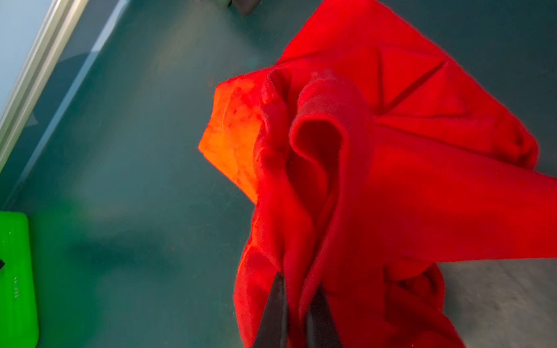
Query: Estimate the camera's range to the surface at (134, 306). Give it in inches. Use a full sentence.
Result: The surface at (134, 306) lies at roughly 13.6 inches from the camera.
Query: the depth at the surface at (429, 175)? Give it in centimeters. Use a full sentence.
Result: Looking through the camera, the surface at (429, 175) is about 14.0 centimeters away.
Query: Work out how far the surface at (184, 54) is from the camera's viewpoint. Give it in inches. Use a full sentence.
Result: In this image, the depth of the surface at (184, 54) is roughly 12.6 inches.
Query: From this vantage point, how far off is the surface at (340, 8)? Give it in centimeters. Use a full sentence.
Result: The camera is separated from the surface at (340, 8) by 20.2 centimeters.
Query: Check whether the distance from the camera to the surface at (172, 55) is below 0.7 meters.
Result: yes
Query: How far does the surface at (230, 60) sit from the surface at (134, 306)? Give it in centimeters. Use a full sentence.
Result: The surface at (230, 60) lies at a distance from the surface at (134, 306) of about 36.5 centimeters.
